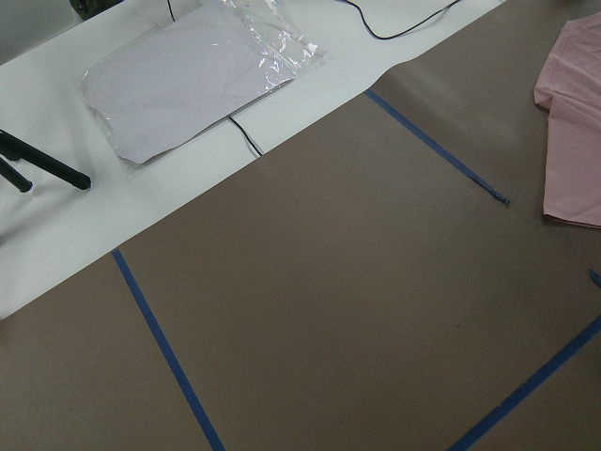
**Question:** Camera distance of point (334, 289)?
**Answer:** 48.1 centimetres.

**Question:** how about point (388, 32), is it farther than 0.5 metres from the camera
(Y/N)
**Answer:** Y.

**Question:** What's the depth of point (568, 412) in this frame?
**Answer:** 39.2 centimetres.

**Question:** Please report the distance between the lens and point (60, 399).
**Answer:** 46.2 centimetres.

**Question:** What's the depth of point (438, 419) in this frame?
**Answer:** 40.4 centimetres.

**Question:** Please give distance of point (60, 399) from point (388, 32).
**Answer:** 79.1 centimetres.

